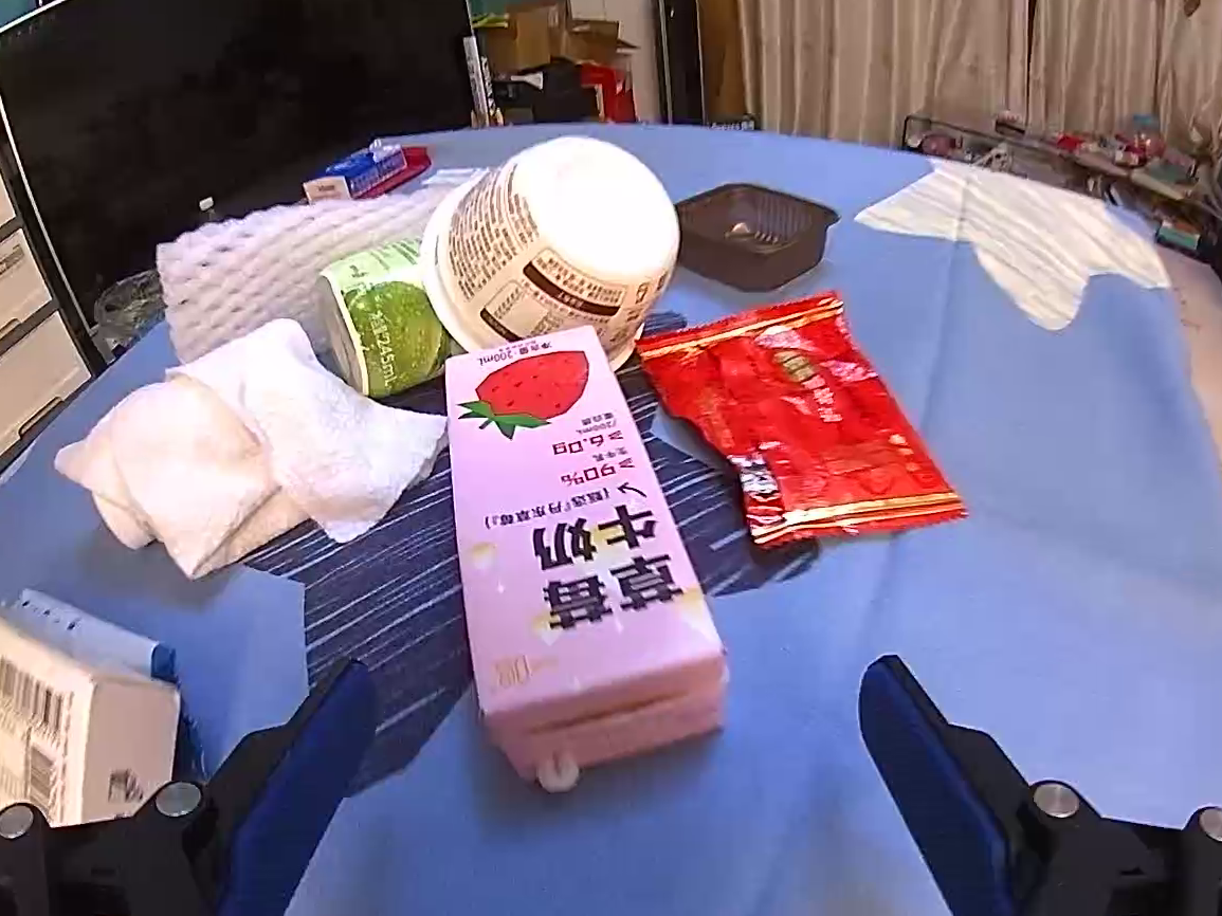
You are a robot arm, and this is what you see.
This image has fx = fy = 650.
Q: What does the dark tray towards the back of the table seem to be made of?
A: It seems to be made of thin moulded plastic.
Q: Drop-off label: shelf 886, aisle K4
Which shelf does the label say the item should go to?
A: Shelf 886
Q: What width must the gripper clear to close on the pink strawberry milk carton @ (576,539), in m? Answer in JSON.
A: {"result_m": 0.047}
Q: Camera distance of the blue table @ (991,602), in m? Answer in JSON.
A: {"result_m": 0.157}
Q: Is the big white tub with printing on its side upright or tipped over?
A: It is tipped over, with its base facing up at an angle.
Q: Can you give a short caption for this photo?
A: A gripper reaches over a table scattered with packaging, including a pink drink carton and a red packet.
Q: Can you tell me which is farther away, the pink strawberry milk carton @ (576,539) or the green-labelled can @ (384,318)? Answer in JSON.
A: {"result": "green-labelled can"}
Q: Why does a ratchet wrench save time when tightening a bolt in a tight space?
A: It lets you swing the handle back without turning the bolt or lifting the wrench off it.
